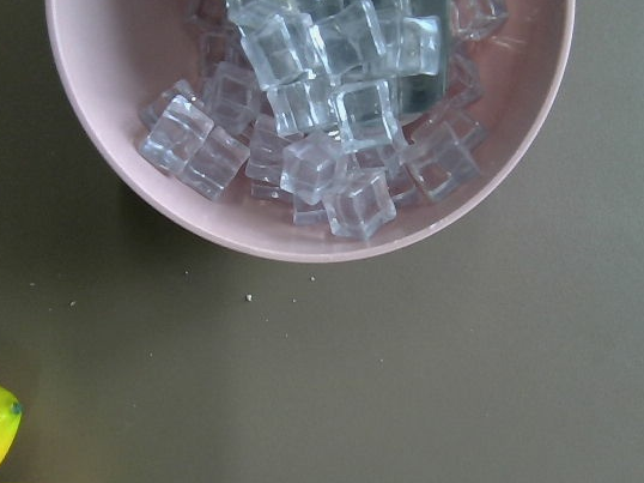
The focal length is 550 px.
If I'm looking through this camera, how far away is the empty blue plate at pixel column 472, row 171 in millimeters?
The camera can't see the empty blue plate from here.
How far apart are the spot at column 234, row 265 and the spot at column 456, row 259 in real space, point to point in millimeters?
127 mm
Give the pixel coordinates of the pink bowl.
column 303, row 240
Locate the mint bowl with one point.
I can't find the mint bowl in this picture.
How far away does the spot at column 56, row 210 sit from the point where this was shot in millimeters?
310 mm
